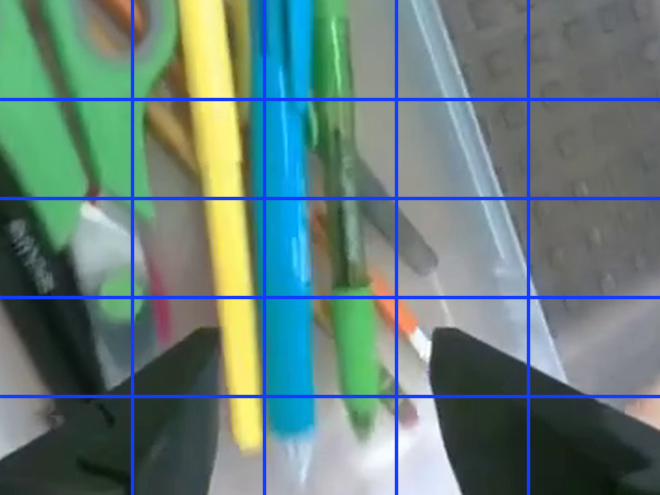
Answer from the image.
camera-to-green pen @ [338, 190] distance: 0.16 m
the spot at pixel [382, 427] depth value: 0.19 m
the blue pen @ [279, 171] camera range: 0.15 m
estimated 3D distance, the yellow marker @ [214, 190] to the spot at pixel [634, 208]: 0.16 m
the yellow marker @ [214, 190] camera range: 0.15 m
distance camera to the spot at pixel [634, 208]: 0.23 m
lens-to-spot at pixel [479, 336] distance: 0.18 m
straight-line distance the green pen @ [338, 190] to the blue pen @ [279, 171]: 0.02 m
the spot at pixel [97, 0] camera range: 0.14 m
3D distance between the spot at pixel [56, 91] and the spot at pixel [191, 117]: 0.03 m
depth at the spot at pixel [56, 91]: 0.13 m
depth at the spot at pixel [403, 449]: 0.19 m
